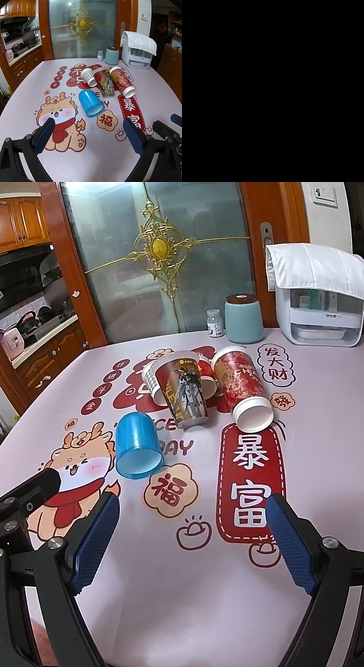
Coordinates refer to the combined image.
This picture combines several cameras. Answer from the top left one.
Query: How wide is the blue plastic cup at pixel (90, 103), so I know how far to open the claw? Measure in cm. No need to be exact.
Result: 7 centimeters.
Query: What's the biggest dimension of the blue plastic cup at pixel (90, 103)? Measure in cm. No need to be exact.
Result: 11 centimeters.
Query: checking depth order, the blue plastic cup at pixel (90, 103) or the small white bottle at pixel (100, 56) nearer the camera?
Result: The blue plastic cup.
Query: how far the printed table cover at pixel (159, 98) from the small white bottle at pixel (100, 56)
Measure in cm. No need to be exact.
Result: 54 centimeters.
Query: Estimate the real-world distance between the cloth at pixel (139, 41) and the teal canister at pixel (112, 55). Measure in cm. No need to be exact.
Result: 26 centimeters.
